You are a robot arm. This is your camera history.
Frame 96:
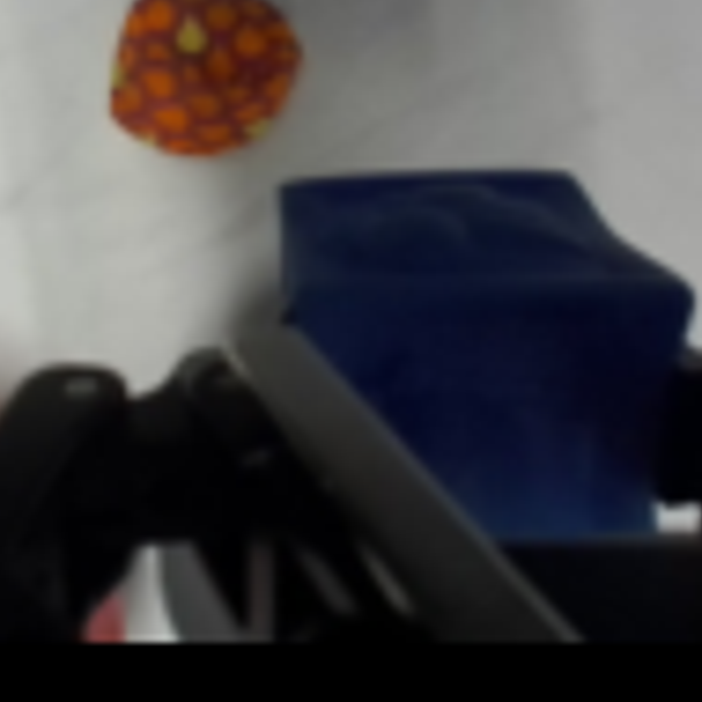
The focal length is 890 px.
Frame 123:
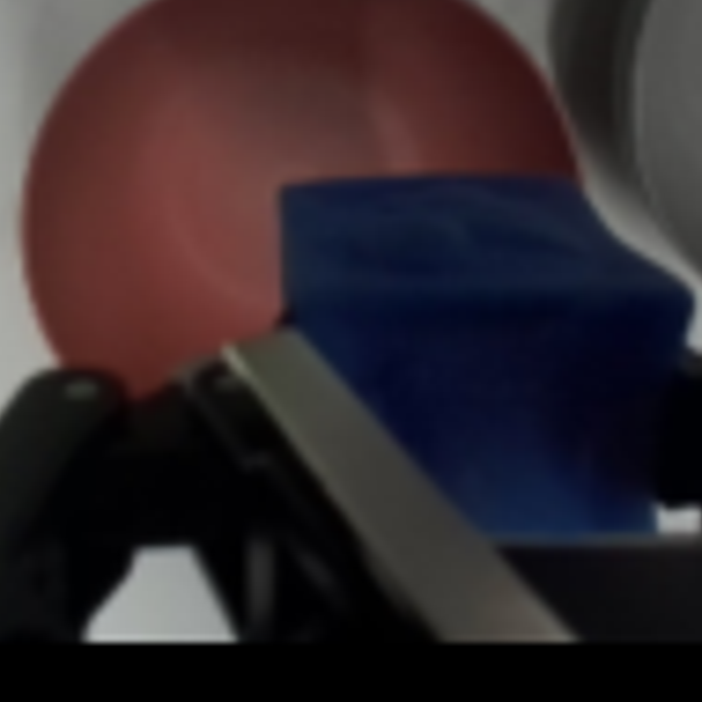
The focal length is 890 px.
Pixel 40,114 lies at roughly 0.302 m from the camera.
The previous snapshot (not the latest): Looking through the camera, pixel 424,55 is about 0.347 m away.
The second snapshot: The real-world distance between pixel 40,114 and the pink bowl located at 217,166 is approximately 0.066 m.
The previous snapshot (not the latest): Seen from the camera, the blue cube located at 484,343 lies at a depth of 0.128 m.
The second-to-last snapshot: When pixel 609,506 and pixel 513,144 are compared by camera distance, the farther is pixel 513,144.
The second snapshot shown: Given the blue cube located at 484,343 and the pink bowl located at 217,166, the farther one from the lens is the pink bowl.
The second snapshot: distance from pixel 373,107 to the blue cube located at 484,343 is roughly 0.204 m
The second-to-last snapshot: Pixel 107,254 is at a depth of 0.369 m.
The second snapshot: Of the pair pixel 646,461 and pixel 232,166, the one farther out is pixel 232,166.
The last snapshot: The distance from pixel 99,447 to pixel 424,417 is 0.048 m.
